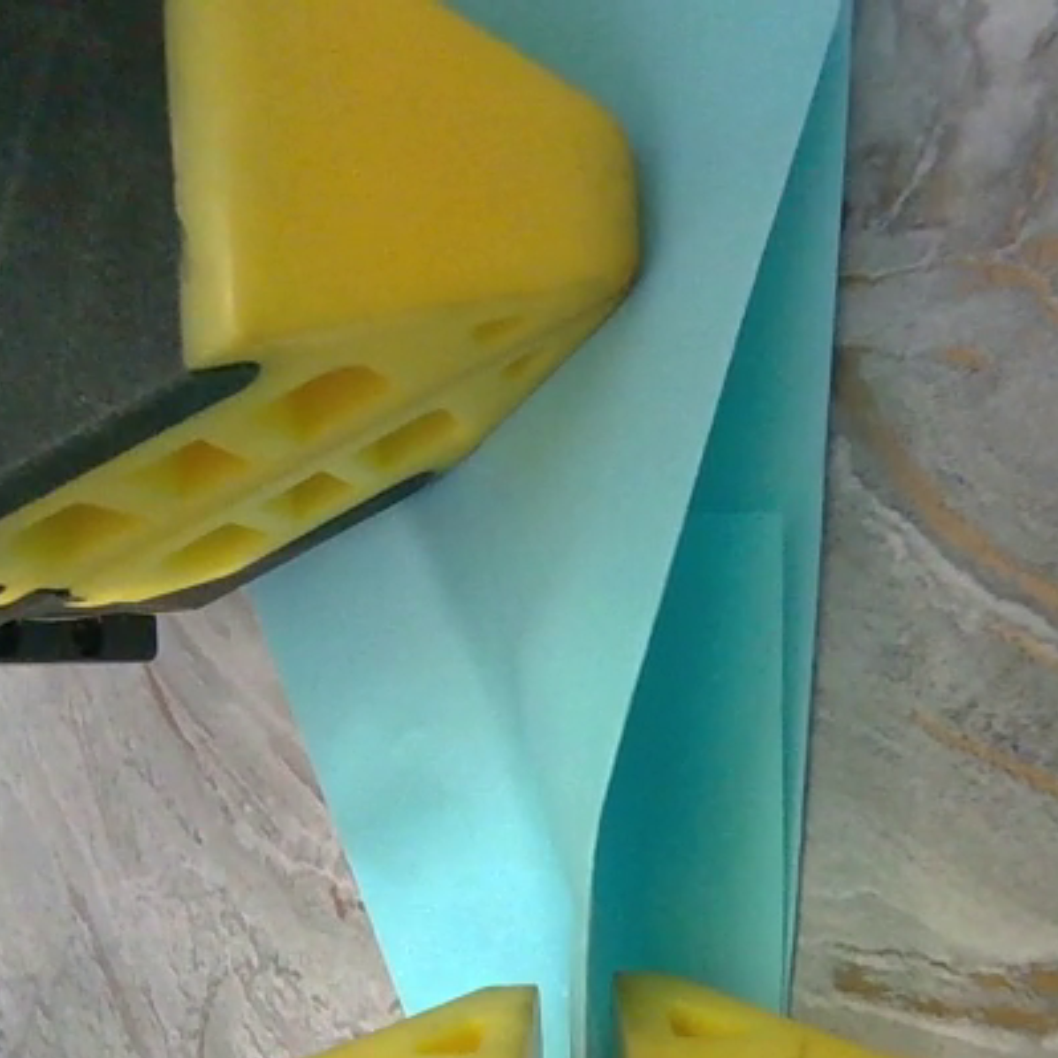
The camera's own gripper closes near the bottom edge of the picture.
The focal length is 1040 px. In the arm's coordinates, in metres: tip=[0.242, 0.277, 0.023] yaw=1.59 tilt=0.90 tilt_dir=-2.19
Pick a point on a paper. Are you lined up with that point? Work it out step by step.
Paper: pixel (462, 643)
Where the gripper would land if lowered straight down: (623, 1014)
Error right in the picture ≈ -0.023 m
Error up in the picture ≈ 0.035 m
Picture right, in the arm's axes = (cos(yaw), sin(yaw)) = (cos(1.59), sin(1.59)) = (-0.019, 1.000)
Picture up, in the arm's axes = (-sin(yaw), cos(yaw)) = (-1.000, -0.019)
Move = error right × picture right + error up × picture up = -0.023 × (-0.019, 1.000) + 0.035 × (-1.000, -0.019) = (-0.035, -0.024) m
New position = tip + move = (0.242, 0.277) + (-0.035, -0.024) = (0.207, 0.253) m
Distance to move = √((-0.035)² + (-0.024)²) = 0.042 m
Lined up (within 0.02 m)? 0.042 ≥ 0.02, so no
